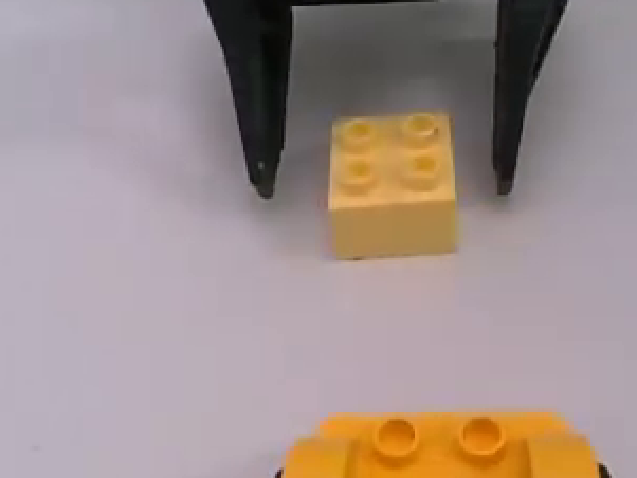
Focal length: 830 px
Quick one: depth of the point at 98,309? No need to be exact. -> From the viewpoint of this photo, the point at 98,309 is 221 millimetres away.
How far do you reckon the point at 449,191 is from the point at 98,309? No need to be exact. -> In the real scene, the point at 449,191 and the point at 98,309 are separated by 96 millimetres, point to point.
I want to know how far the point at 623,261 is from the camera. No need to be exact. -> The z-distance from the camera to the point at 623,261 is 206 millimetres.
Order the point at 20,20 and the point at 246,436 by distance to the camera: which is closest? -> Checking the point at 20,20 against the point at 246,436, the one with less depth is the point at 246,436.
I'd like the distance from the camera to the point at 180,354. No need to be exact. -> The distance from the camera to the point at 180,354 comes out to 206 millimetres.
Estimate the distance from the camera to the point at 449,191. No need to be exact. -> The z-distance from the camera to the point at 449,191 is 206 millimetres.
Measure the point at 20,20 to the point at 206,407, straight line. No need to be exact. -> The Euclidean distance from the point at 20,20 to the point at 206,407 measures 207 millimetres.
